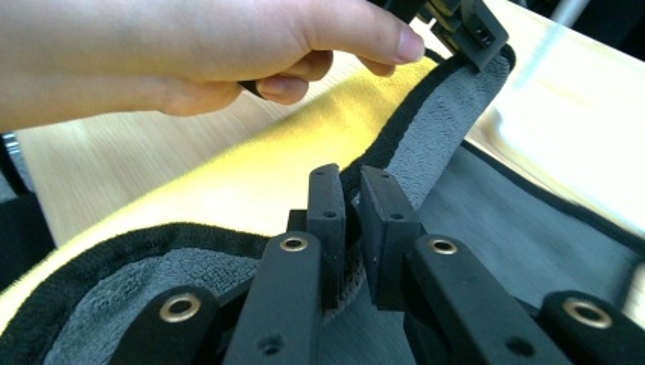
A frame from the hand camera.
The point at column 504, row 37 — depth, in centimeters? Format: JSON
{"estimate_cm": 19}

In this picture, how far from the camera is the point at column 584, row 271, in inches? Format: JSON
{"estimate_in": 8}

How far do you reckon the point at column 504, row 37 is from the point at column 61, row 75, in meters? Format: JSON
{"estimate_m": 0.21}

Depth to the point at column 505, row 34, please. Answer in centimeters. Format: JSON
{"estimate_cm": 19}

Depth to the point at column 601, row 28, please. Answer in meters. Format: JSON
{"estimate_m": 1.27}

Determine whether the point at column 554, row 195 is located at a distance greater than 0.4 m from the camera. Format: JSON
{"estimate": false}

